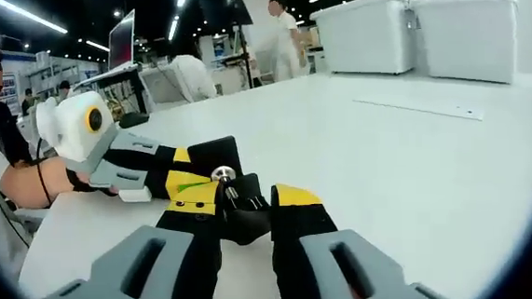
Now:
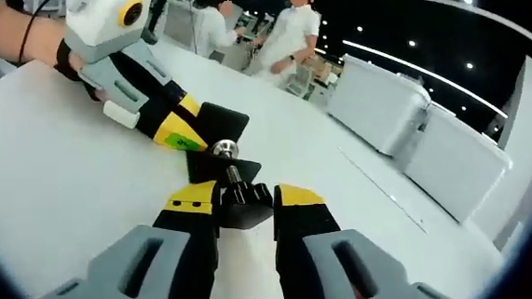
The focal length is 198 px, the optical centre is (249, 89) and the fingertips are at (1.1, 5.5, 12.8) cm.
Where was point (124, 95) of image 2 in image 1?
[128, 180]
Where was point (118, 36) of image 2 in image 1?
[98, 141]
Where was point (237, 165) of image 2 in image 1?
[233, 185]
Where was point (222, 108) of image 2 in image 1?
[203, 144]
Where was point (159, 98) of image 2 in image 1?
[157, 165]
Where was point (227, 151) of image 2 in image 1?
[224, 176]
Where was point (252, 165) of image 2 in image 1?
[248, 178]
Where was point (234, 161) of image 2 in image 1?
[231, 182]
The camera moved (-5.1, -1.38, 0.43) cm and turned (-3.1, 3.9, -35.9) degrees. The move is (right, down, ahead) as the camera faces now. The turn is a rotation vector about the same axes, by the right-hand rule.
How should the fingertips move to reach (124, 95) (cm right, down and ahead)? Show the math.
Same point in image 1: (128, 180)
Lens distortion: too large to triangulate
Depth ≈ 13.5 cm
Right of the camera ≈ -10.1 cm
Down from the camera ≈ 0.5 cm
Offset = (right, down, depth) - fingertips = (-10.1, 0.5, 13.5) - (1.1, 5.5, 12.8) = (-11.2, -5.0, 0.7) cm
Between the fingers? no
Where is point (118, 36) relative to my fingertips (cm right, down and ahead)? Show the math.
Same point in image 1: (98, 141)
Lens distortion: too large to triangulate
Depth ≈ 13.6 cm
Right of the camera ≈ -11.1 cm
Down from the camera ≈ -4.5 cm
Offset = (right, down, depth) - fingertips = (-11.1, -4.5, 13.6) - (1.1, 5.5, 12.8) = (-12.2, -10.0, 0.8) cm
Between the fingers? no
